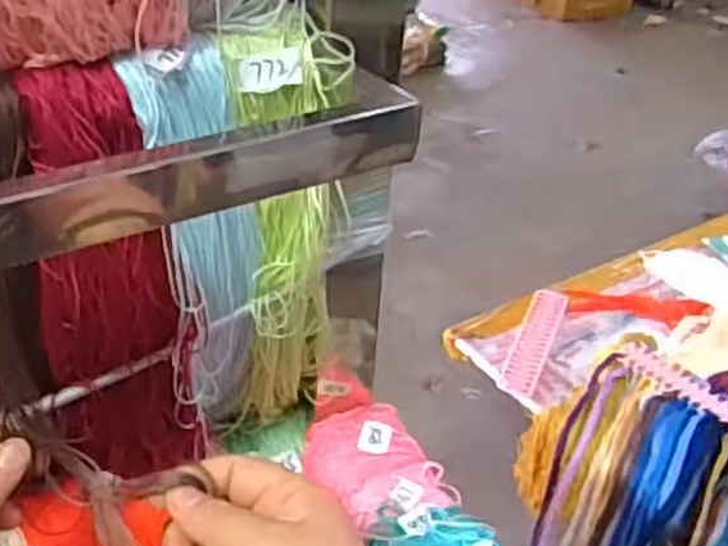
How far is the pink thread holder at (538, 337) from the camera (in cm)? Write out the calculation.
Endpoints: (555, 289), (512, 394)
Actual size ≈ 19.4 cm
Size in the image = √((555 − 512)² + (394 − 289)²) = 113 px
Focal length ≈ 820 px
Distance = focal length × actual size ÷ size in the image = 820 × 19.4 ÷ 113 = 140.8 cm
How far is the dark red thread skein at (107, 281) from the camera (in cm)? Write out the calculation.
Endpoints: (58, 65), (140, 474)
Actual size ≈ 22.7 cm
Size in the image = √((140 − 58)² + (474 − 65)²) = 417 px
Distance = focal length × actual size ÷ size in the image = 820 × 22.7 ÷ 417 = 44.6 cm
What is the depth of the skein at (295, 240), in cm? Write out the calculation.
Endpoints: (280, 19), (298, 401)
Actual size ≈ 22.7 cm
Size in the image = √((298 − 280)² + (401 − 19)²) = 382 px
Distance = focal length × actual size ÷ size in the image = 820 × 22.7 ÷ 382 = 48.7 cm
